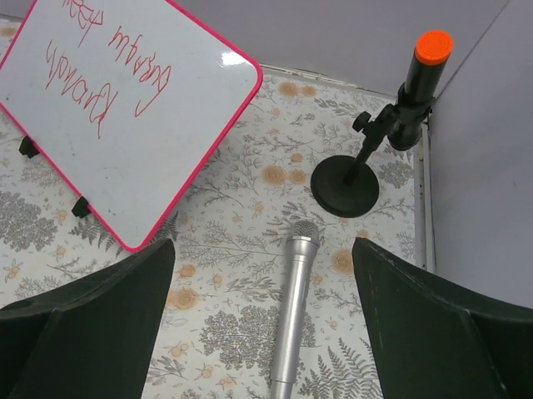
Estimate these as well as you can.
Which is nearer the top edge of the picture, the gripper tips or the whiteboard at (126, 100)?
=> the whiteboard at (126, 100)
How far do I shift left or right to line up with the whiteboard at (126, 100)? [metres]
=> 0.194m to the left
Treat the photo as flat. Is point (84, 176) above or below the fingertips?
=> above
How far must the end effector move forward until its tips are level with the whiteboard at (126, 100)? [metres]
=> 0.315m
